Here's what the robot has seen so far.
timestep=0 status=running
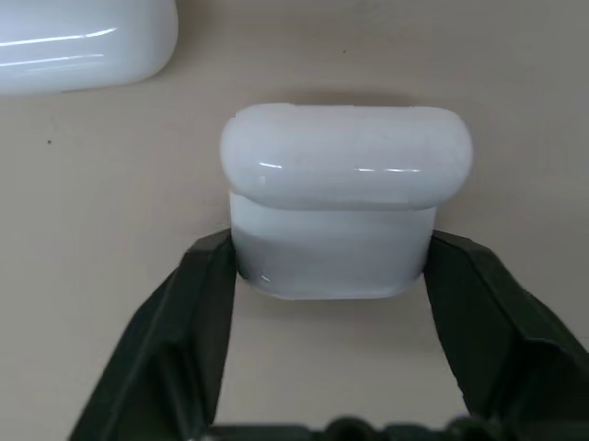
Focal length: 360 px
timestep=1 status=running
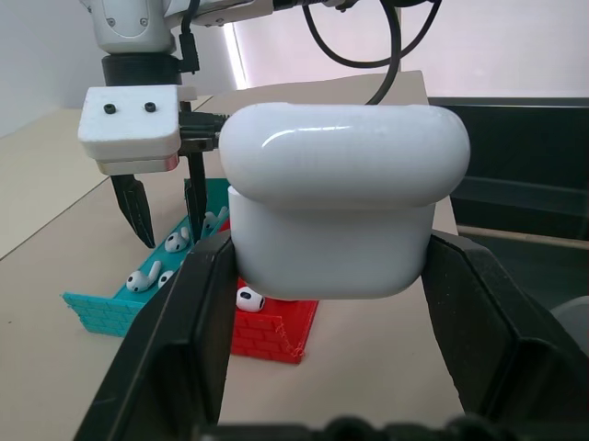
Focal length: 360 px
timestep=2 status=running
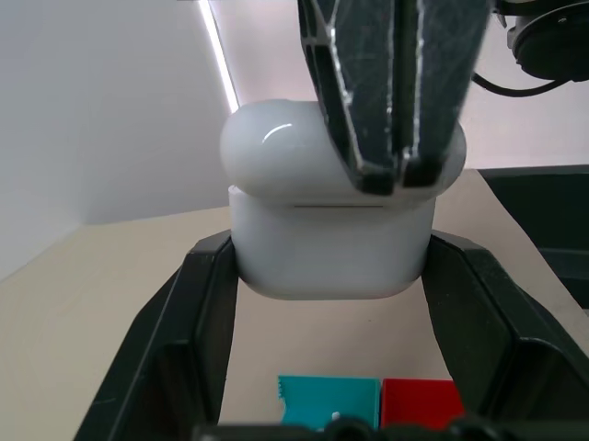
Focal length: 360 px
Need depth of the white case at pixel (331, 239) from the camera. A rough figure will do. The white case at pixel (331, 239) sits about 84 millimetres away.
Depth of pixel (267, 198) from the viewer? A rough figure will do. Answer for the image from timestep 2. 75 millimetres or so.
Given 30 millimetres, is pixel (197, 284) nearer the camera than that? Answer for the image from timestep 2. no
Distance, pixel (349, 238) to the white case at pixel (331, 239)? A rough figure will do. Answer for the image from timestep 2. Around 4 millimetres, point to point.
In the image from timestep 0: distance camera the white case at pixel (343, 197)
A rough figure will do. Roughly 73 millimetres.
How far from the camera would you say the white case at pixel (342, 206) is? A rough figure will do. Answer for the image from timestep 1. The depth is 74 millimetres.
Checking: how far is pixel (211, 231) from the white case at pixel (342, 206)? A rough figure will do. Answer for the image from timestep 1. 227 millimetres
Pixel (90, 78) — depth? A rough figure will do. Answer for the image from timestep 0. It's 74 millimetres away.
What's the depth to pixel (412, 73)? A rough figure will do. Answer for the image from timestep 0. Looks like 82 millimetres.
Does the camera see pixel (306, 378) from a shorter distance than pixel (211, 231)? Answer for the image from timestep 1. yes
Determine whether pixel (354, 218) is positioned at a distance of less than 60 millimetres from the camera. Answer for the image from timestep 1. no
